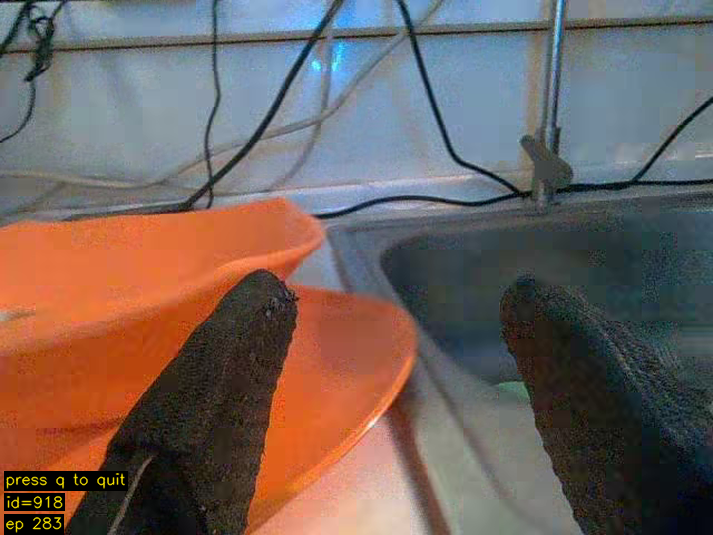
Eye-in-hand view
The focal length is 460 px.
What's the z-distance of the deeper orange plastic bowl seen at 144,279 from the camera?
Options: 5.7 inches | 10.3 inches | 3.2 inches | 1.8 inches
10.3 inches

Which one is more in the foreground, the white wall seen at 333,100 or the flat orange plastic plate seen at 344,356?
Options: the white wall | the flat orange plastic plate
the flat orange plastic plate

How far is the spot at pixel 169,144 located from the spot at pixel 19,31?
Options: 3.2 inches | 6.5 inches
6.5 inches

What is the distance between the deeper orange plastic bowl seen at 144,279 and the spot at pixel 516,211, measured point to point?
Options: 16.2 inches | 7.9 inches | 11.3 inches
16.2 inches

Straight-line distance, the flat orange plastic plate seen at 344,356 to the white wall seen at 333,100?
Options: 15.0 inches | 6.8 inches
15.0 inches

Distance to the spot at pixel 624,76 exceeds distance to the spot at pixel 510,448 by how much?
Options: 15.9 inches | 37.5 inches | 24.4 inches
15.9 inches

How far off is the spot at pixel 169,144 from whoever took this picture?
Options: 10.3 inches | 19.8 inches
19.8 inches

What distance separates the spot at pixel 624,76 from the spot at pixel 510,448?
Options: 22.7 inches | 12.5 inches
22.7 inches

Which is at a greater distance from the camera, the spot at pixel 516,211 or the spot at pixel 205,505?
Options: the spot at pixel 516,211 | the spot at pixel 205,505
the spot at pixel 516,211

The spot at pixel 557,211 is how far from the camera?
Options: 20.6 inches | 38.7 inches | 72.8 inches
20.6 inches

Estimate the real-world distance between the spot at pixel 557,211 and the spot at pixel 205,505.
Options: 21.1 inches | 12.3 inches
21.1 inches

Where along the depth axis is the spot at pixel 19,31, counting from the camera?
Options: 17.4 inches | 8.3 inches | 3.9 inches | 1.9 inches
17.4 inches

